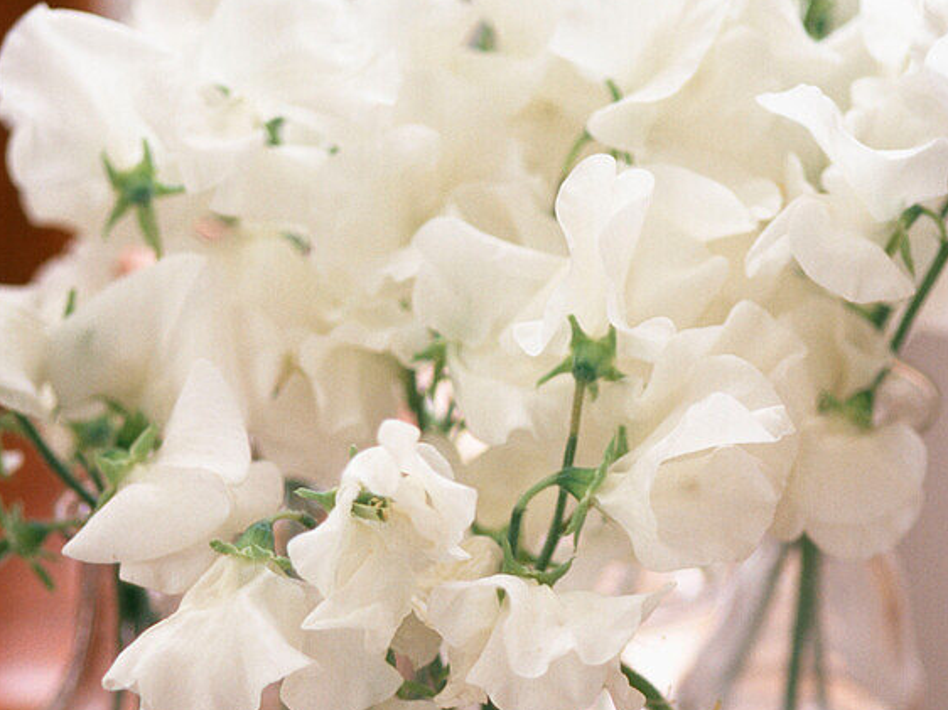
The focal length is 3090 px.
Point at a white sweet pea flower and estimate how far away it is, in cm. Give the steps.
Position in the image: (252, 655)
Edge pixels: (129, 646), (392, 665)
Span in the image = √((392 - 129)² + (665 - 646)²) = 264 px
Actual span ≈ 3.7 cm
Distance from the camera = focal length · actual span / span in the image = 3090 · 3.7 / 264 = 43.3 cm
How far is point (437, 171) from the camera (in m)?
0.494
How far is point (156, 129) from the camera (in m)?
0.486
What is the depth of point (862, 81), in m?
0.480
